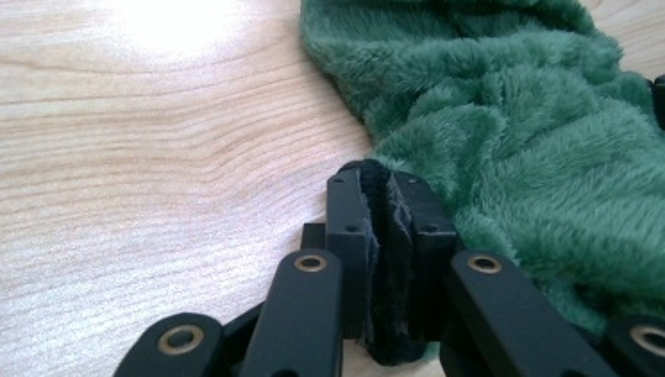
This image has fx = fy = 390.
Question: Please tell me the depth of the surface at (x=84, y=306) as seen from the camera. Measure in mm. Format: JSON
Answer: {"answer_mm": 89}

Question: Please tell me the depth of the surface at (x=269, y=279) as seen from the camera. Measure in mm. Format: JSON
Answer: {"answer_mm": 104}

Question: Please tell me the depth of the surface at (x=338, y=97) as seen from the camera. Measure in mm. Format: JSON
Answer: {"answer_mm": 140}

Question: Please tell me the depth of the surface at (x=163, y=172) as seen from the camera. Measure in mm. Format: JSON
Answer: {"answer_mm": 109}

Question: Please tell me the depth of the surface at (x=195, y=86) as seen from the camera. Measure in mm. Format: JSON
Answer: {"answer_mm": 124}

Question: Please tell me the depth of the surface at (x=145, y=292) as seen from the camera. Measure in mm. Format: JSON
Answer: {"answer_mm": 94}

